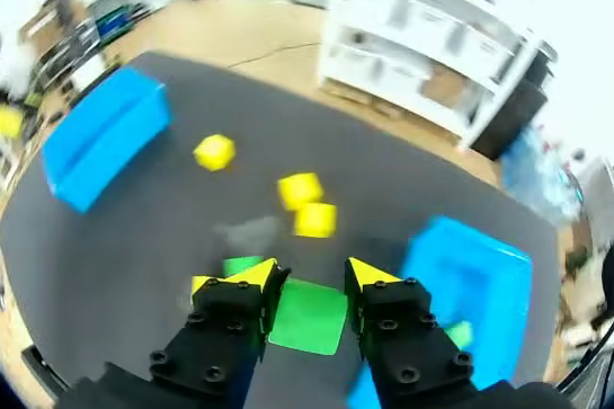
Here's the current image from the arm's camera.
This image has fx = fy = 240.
(1) Find the depth of the blue plastic bin at [474, 274]. I need it in centimeters.
Solution: 25.8 centimetres
(2) I'm curious how wide the small yellow cube at [302, 188] is. I need it in centimeters.
Solution: 4.9 centimetres
(3) Between the green cube at [311, 312] and the small yellow cube at [302, 188], what's closest to the camera?
Solution: the green cube
(4) Tell me the distance between the green cube at [311, 312] and the blue plastic bin at [474, 274]. I need it in centimeters.
Solution: 27.9 centimetres
